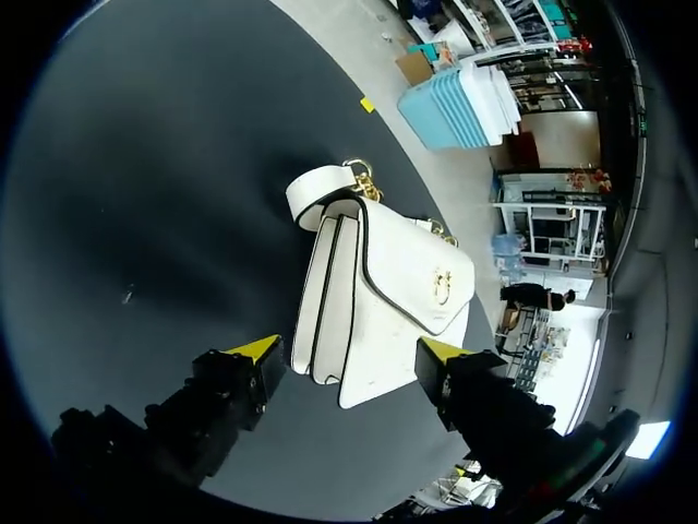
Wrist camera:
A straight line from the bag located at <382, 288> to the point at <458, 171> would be 2435 millimetres long.
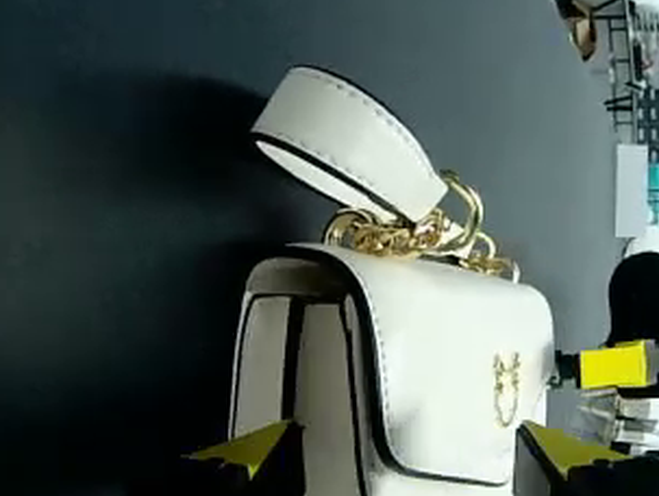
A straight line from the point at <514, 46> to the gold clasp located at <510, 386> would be 312 millimetres long.
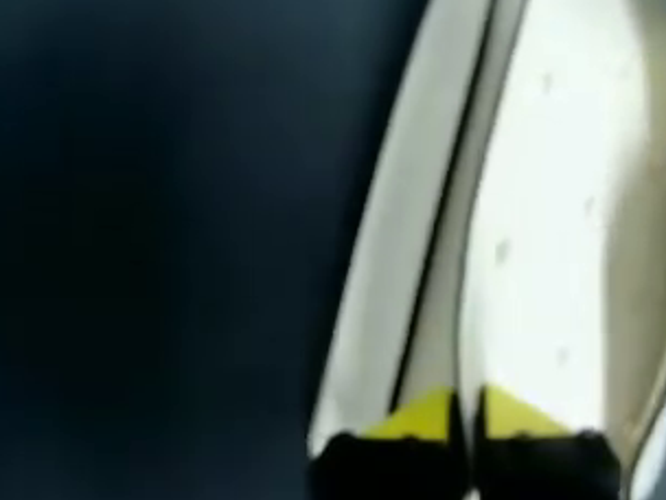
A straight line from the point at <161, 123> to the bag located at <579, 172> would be 129 millimetres long.
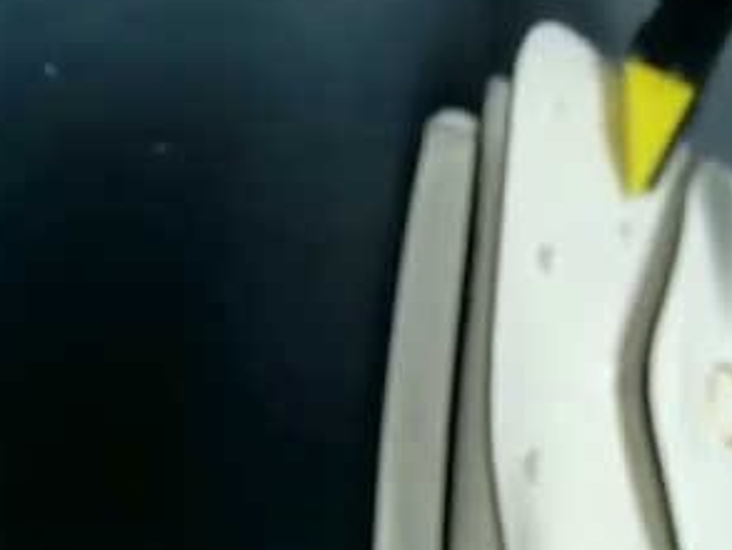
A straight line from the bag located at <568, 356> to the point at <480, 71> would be 132 millimetres long.
